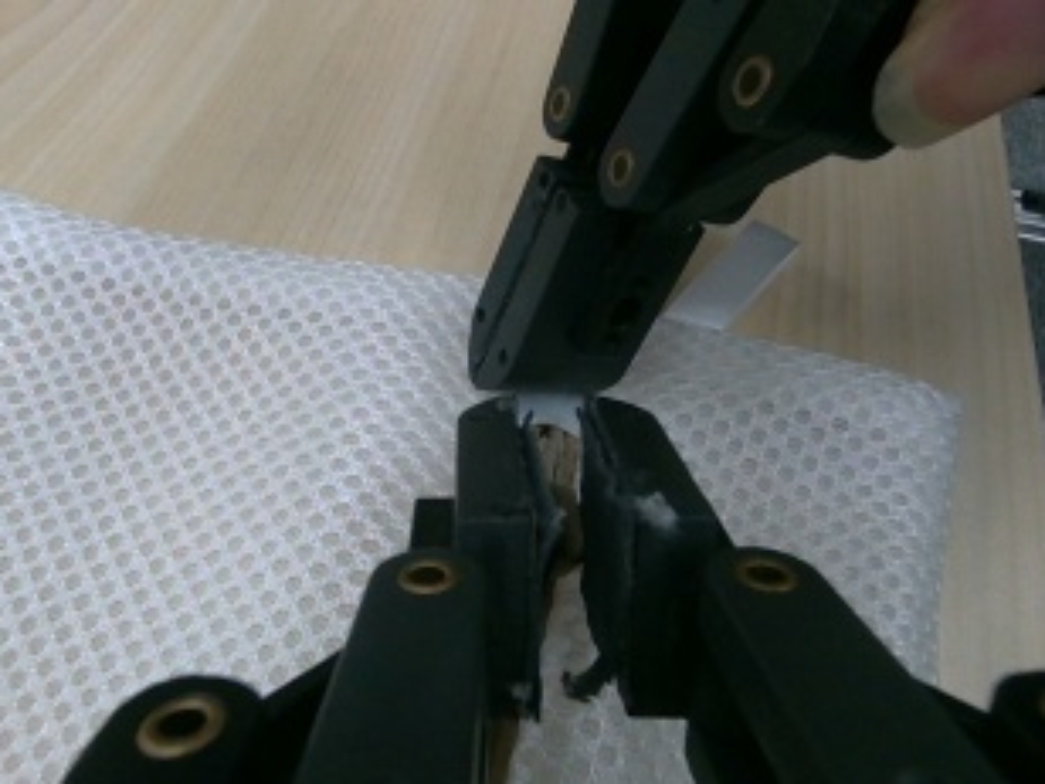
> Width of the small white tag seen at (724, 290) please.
1.0 centimetres
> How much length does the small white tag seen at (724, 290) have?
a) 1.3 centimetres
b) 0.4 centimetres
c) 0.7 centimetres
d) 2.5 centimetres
d)
